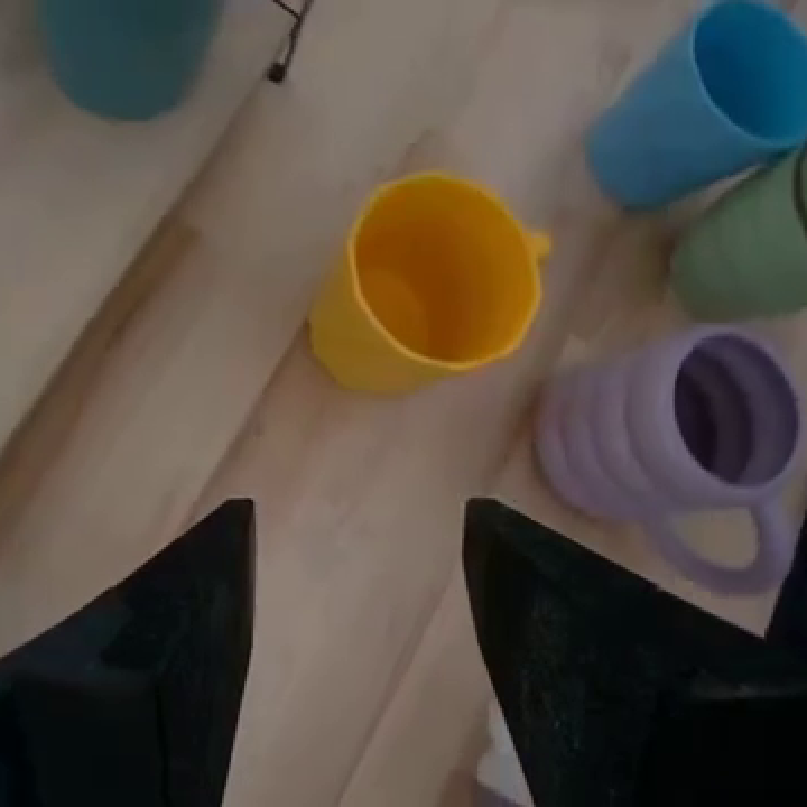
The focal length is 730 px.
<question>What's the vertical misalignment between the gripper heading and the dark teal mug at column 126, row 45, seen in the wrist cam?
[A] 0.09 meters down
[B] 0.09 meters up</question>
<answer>B</answer>
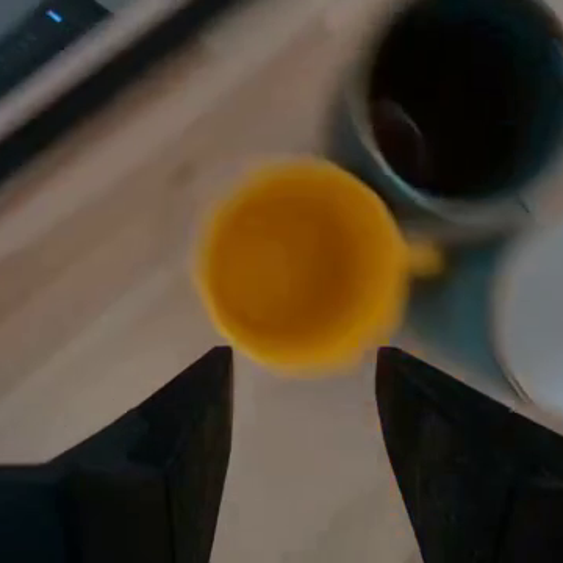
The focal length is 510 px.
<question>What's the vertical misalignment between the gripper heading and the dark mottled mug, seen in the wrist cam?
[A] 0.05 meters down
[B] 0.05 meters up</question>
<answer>B</answer>
